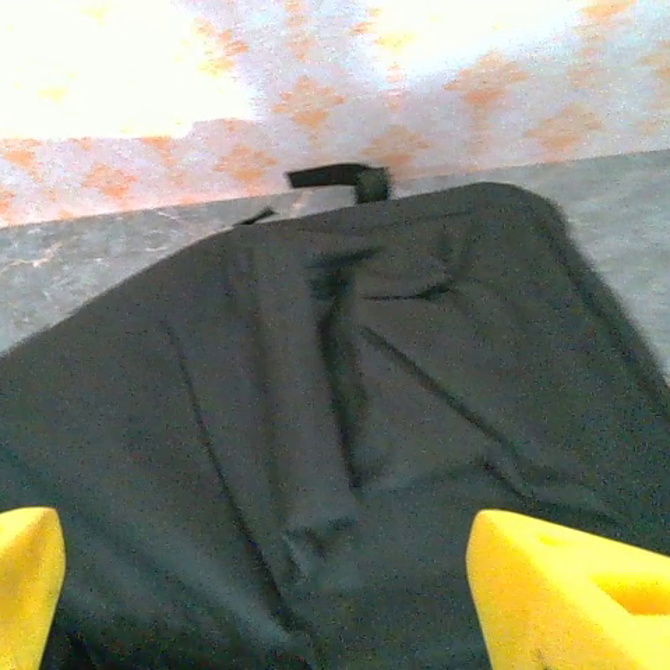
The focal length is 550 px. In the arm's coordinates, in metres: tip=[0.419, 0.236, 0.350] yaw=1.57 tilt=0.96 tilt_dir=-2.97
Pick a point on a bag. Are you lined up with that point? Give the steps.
Bag: at (267, 436)
Going straight down, the gripper lands at: (363, 590)
Error right in the picture: about -0.048 m
Error up in the picture: about 0.081 m
Picture right, in the arm's axes = (cos(yaw), sin(yaw)) = (cos(1.57), sin(1.57)) = (0.001, 1.000)
Picture up, in the arm's axes = (-sin(yaw), cos(yaw)) = (-1.000, 0.001)
Move = error right * picture right + error up * picture up = -0.048 * (0.001, 1.000) + 0.081 * (-1.000, 0.001) = (-0.081, -0.048) m
Goal = tip + move = (0.419, 0.236) + (-0.081, -0.048) = (0.338, 0.188) m
Length of the move = sqrt((-0.081)^2 + (-0.048)^2) = 0.094 m
Lined up (within 0.02 m)? 0.094 >= 0.02, so no
